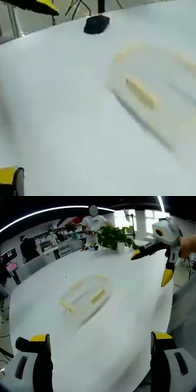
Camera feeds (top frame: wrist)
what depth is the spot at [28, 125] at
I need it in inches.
12.5 inches

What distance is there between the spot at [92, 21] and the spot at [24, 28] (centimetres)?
199.3 centimetres

